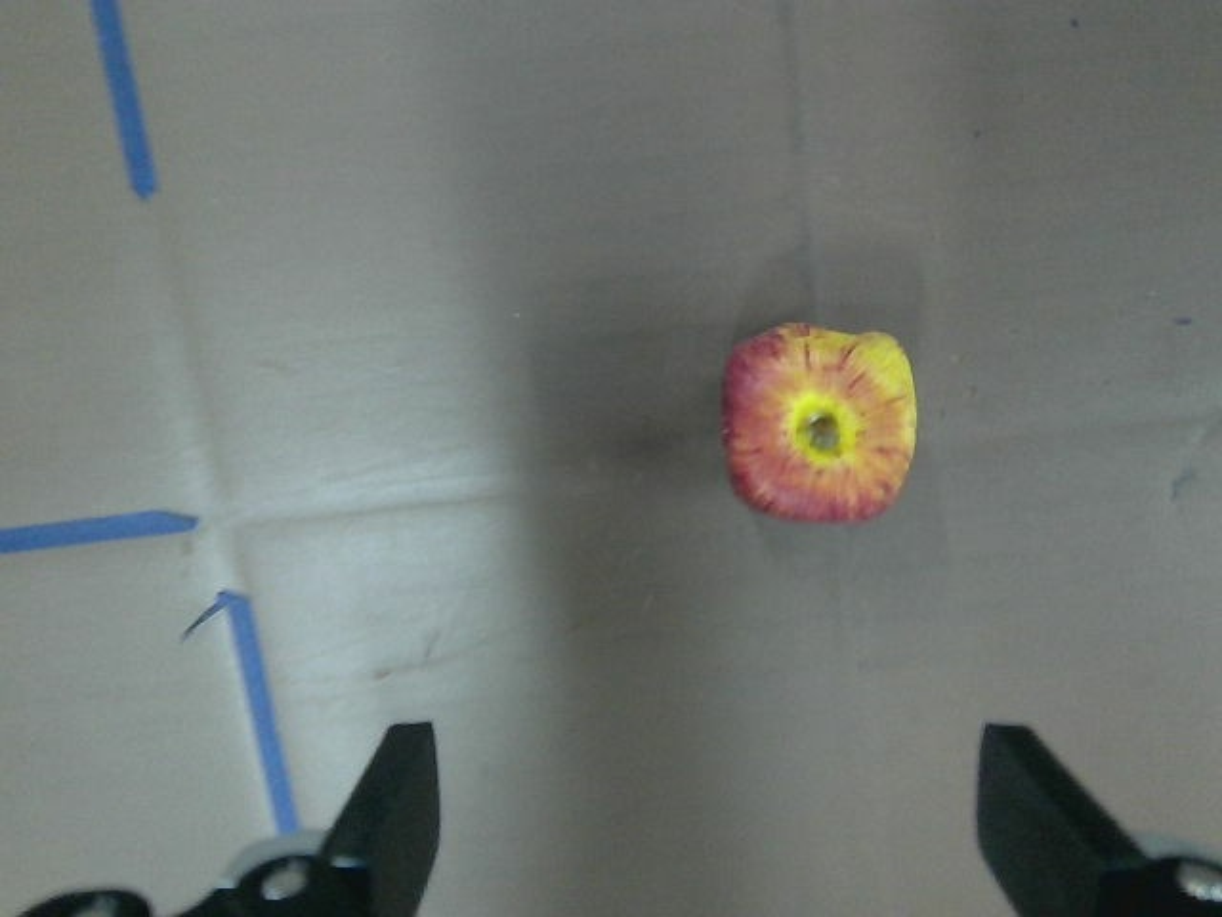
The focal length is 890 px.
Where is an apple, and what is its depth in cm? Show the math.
Location: (816, 400)
Endpoints: (819, 327), (819, 520)
Apparent size = 520 - 327 = 193 px
Physical size ~ 6.0 cm
Depth = focal length * physical size / apparent size = 890 * 6.0 / 193 = 27.7 cm
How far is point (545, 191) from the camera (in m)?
0.314
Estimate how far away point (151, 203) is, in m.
0.315
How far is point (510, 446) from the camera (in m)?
0.335
